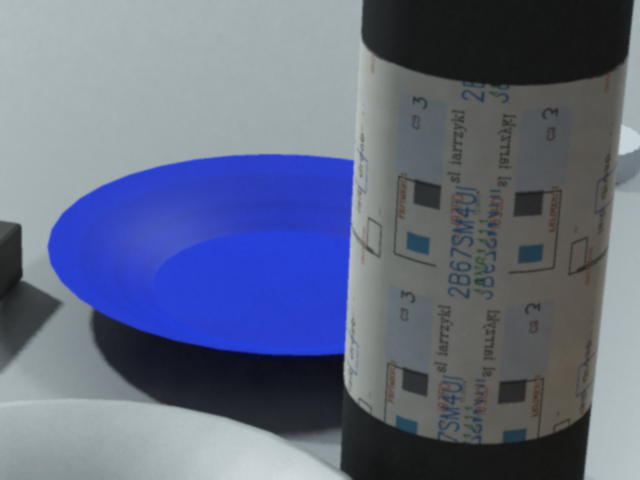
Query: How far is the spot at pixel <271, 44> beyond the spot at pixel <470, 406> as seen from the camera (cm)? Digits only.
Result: 43.9
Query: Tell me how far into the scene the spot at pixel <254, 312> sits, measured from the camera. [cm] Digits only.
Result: 75.2
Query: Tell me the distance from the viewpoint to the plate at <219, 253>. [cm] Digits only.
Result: 79.7
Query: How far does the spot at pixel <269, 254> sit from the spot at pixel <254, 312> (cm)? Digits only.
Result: 5.1
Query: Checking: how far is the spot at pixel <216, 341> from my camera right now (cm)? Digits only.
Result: 71.8
